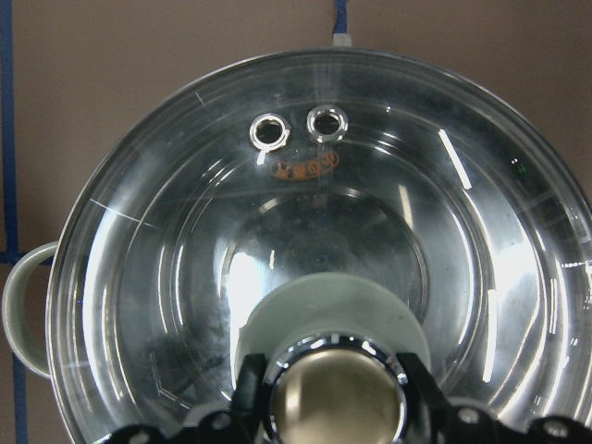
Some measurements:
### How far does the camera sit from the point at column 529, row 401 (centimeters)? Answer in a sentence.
The point at column 529, row 401 appears at a camera distance of 20.2 cm.

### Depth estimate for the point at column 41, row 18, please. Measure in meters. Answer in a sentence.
The point at column 41, row 18 appears at a camera distance of 0.307 m.

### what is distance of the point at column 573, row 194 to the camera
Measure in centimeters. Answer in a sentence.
The point at column 573, row 194 is at a depth of 17.4 cm.

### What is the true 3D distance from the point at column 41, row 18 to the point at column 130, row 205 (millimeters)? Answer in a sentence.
The point at column 130, row 205 lies at a distance from the point at column 41, row 18 of about 214 mm.

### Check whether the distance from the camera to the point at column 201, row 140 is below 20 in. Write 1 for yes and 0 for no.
1

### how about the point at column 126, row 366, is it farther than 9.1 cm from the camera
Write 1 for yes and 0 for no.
1

